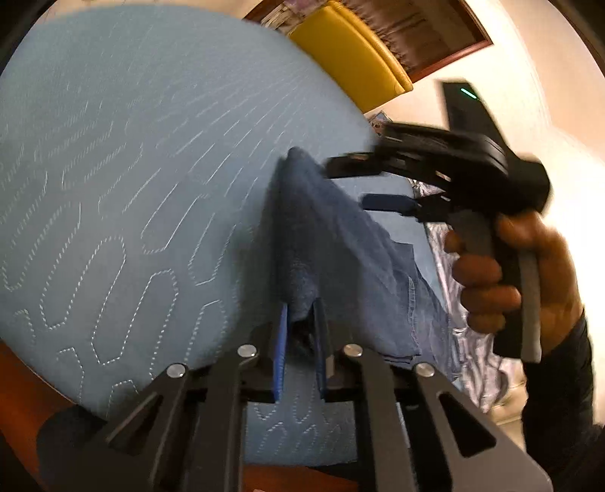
| farthest of the grey patterned blanket at pixel (477, 360) and the yellow chair at pixel (352, 57) | The yellow chair. |
| depth order point (230, 198) vs point (128, 354) - farther | Point (230, 198). |
| point (111, 311) depth (from camera) | 7.3 cm. |
| point (440, 125) vs point (411, 383) nearer camera | Point (411, 383). |
| larger camera distance point (135, 362) or point (208, 261) | Point (208, 261). |
| the grey patterned blanket at pixel (477, 360) → the yellow chair at pixel (352, 57) length | 185.8 cm. |
